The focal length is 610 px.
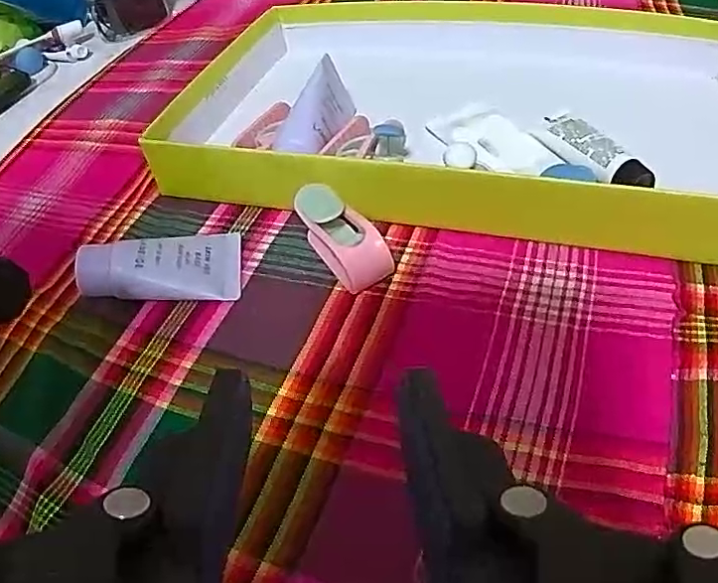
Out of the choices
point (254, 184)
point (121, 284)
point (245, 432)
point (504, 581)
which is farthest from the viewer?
point (254, 184)

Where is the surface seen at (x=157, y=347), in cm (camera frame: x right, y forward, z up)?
(-7.8, 22.9, -2.3)

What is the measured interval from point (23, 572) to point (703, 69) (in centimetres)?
35.7

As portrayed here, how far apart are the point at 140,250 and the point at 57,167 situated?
149 mm

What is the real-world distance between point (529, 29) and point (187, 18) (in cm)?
31.1

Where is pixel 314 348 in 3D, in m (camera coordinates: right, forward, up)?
(-0.016, 0.217, -0.020)

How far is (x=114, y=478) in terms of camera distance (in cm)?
19.1

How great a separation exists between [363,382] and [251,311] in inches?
2.26

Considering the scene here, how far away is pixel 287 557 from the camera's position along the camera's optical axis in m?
0.17

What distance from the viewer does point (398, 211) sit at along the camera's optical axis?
0.24m

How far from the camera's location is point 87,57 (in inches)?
18.43

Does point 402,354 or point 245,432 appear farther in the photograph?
point 402,354

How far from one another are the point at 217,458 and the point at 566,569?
57mm

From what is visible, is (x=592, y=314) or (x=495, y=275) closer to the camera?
(x=592, y=314)

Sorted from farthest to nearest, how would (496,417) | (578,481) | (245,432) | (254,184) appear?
(254,184) → (496,417) → (578,481) → (245,432)

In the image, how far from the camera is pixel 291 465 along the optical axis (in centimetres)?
18.6

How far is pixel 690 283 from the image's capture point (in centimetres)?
20.5

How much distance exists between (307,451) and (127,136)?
0.25 metres

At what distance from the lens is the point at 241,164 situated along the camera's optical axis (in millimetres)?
256

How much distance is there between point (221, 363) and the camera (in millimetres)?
218

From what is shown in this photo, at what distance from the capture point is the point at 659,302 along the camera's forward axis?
7.96 inches

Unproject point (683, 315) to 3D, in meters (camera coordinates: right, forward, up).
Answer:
(0.116, 0.196, -0.011)

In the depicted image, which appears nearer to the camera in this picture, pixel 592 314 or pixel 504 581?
pixel 504 581
